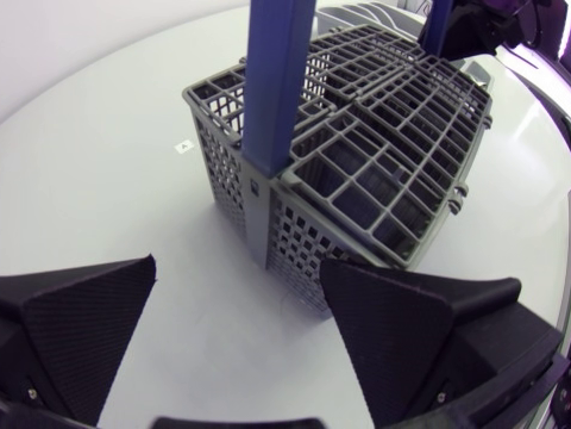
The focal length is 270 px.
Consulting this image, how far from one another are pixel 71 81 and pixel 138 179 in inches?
13.41

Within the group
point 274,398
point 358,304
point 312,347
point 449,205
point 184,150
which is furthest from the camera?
point 184,150

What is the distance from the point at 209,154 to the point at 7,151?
403mm

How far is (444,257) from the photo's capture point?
0.752 feet

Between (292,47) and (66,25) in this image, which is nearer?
(292,47)

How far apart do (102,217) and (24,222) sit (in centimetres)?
12.0

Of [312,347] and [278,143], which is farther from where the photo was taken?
[312,347]

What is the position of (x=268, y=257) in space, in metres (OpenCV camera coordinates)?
(-0.012, 0.030, 0.186)

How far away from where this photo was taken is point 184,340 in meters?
0.176

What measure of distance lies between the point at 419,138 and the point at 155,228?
21.6cm

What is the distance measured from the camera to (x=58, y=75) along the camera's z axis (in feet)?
1.133

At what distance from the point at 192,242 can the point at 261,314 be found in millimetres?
83

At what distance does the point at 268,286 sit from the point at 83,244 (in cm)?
17.6

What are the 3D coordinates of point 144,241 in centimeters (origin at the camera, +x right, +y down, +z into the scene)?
(-12.1, 2.5, 21.1)

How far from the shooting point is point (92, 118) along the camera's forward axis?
0.948 feet

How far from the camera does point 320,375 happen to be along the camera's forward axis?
0.173 m

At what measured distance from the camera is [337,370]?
0.577 feet

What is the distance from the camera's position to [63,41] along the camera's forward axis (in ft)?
0.995

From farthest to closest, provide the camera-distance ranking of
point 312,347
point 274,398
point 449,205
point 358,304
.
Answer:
point 312,347 > point 274,398 > point 449,205 > point 358,304

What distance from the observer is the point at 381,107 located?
14.1 cm

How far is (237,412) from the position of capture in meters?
0.153

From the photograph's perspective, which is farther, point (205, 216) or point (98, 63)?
point (98, 63)

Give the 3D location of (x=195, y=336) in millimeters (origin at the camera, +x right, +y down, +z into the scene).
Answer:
(-63, 92, 178)
